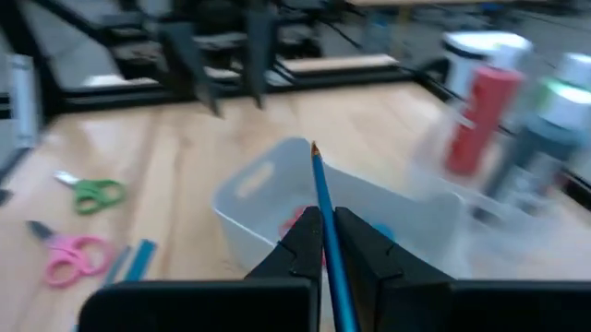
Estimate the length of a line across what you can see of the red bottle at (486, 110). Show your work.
Real size ≈ 3.9 cm
Edge pixels: (467, 101), (499, 117)
Size in pixels = √((499 - 467)² + (117 - 101)²) = 36 px
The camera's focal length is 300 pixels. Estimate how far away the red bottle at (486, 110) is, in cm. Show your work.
Depth = focal length · real size / size in pixels = 300 · 3.9 / 36 = 32.5 cm
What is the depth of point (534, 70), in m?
2.868
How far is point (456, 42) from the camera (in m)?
1.692
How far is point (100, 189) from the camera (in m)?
0.379
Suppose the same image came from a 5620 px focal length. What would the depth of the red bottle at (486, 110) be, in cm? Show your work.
Depth = focal length · real size / size in pixels = 5620 · 3.9 / 36 = 608.8 cm
